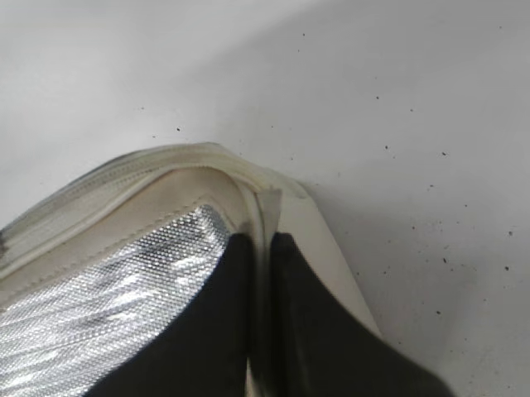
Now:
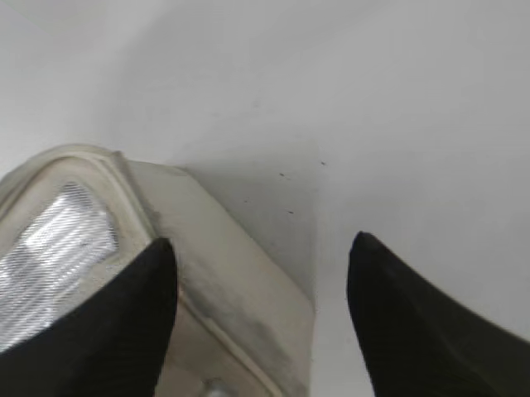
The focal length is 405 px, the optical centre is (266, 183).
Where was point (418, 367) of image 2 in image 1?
on the gripper
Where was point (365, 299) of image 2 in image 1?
on the gripper
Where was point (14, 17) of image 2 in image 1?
out of view
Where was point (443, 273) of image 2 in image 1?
out of view
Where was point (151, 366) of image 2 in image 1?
on the gripper
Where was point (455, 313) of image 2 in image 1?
on the gripper
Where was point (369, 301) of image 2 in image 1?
on the gripper
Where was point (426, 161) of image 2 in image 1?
out of view
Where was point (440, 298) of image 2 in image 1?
on the gripper
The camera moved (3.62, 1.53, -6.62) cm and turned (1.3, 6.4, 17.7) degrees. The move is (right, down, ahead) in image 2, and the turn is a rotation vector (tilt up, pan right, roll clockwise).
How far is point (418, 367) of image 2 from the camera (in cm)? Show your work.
In image 1: it moves with the camera, so can't triangulate
Depth by eye ~ 7.3 cm
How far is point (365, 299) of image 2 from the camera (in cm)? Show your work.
In image 1: it moves with the camera, so can't triangulate
Depth by eye ~ 10.3 cm
